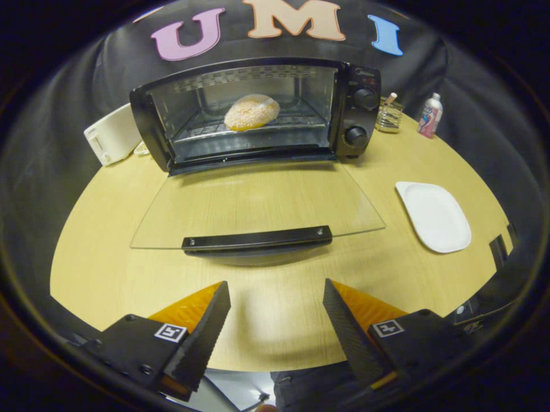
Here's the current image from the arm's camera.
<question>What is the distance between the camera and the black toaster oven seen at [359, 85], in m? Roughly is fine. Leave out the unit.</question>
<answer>0.18</answer>
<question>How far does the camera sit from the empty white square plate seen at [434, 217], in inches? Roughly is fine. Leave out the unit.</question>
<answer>8</answer>
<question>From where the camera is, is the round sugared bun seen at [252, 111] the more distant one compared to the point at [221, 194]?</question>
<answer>no</answer>
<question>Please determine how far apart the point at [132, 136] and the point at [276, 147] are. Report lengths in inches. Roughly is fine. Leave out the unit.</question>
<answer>19</answer>
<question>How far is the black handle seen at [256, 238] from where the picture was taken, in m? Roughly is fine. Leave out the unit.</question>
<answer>0.18</answer>
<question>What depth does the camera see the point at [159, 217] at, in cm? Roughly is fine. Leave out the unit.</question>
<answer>25</answer>
